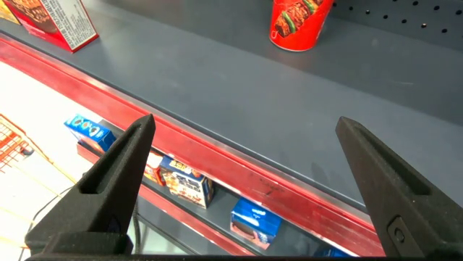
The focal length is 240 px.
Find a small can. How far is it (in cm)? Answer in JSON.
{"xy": [298, 14], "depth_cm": 30.5}
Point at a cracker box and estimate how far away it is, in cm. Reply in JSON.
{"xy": [55, 19], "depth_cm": 29.5}
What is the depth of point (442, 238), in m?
0.062
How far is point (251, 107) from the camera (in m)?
0.285
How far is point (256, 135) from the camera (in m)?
0.264
